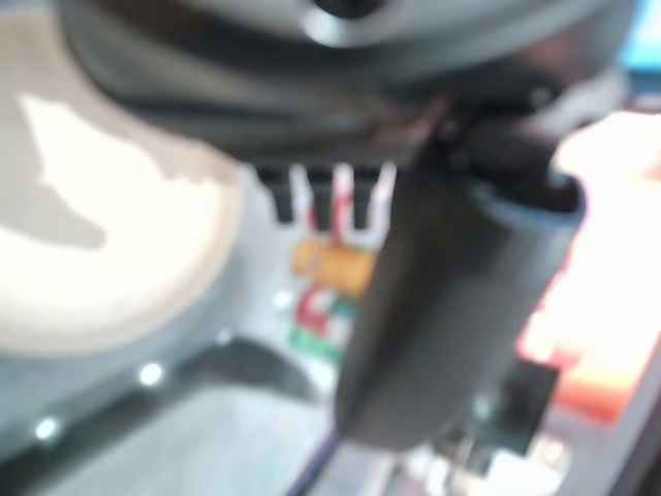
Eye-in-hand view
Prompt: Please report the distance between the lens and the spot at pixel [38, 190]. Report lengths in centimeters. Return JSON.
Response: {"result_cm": 14.2}

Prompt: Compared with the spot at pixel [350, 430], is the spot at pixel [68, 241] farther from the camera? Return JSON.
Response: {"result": true}

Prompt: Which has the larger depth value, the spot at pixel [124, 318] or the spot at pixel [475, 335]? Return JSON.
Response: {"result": "spot at pixel [124, 318]"}

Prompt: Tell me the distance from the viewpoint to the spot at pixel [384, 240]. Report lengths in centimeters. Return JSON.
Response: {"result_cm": 7.1}

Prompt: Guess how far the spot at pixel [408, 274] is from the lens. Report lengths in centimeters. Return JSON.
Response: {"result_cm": 6.3}

